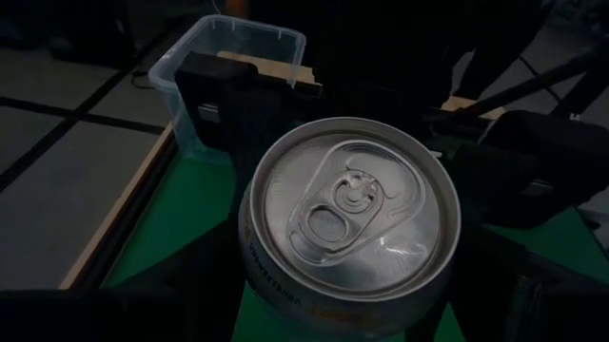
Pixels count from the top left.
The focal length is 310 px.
1. What is the depth value of the surface at (49, 258)? Tell me briefly.
Looks like 117.5 cm.
2. Camera-to-surface at (299, 260) range? Tell me briefly.
It's roughly 7.4 cm from the lens.
3. depth from camera for the surface at (435, 291)
Tell me briefly.
Its depth is about 7.7 cm.
4. what is distance of the surface at (223, 38) to the camera
Tell me briefly.
I'd say 57.8 cm.
5. What's the distance to the surface at (151, 89) from the camera position? Tell me briefly.
201.8 cm, roughly.
6. Distance of the surface at (223, 38) relative to the surface at (349, 325)? Tell me briefly.
Around 60.7 cm.
